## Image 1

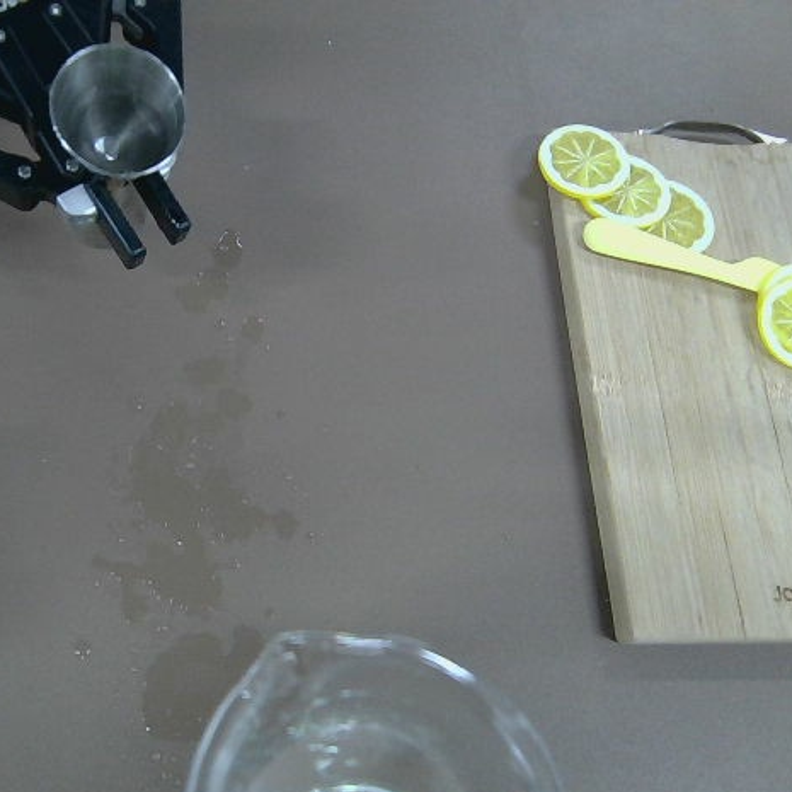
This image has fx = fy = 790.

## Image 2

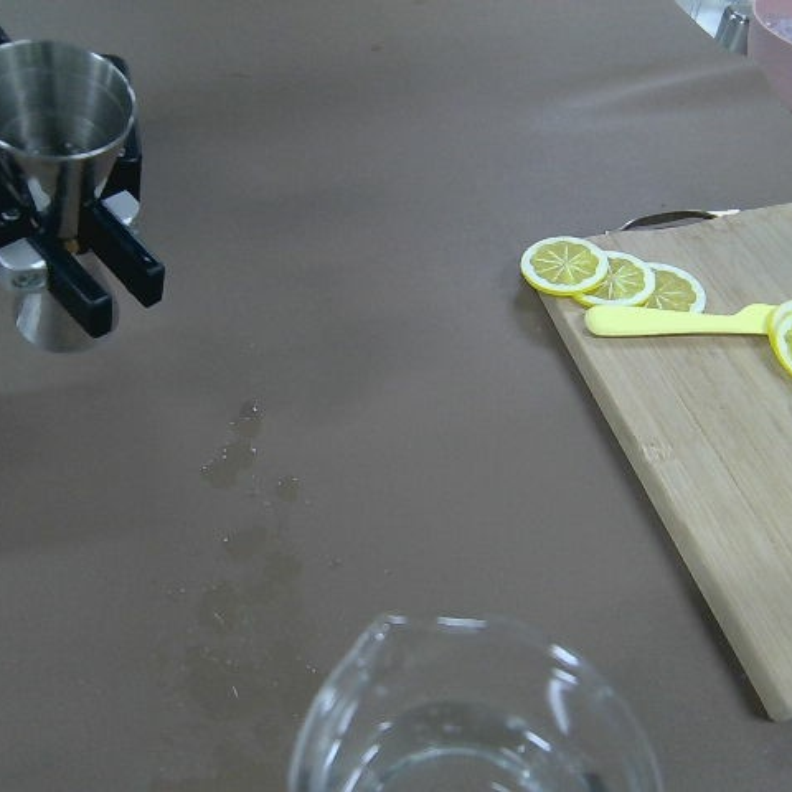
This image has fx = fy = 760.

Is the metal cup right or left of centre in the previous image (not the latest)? left
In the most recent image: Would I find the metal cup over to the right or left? left
